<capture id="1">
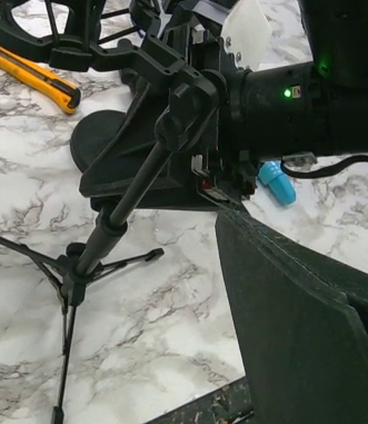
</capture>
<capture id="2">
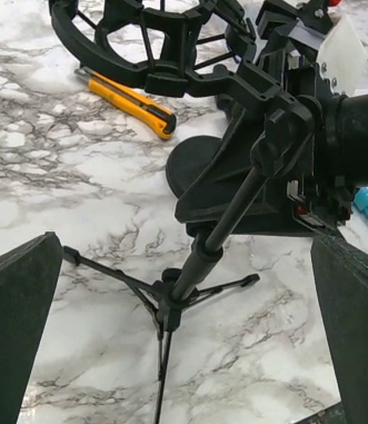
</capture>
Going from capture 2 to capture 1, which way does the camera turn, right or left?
right
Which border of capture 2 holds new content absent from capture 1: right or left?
left
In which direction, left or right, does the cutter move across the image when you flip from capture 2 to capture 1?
left
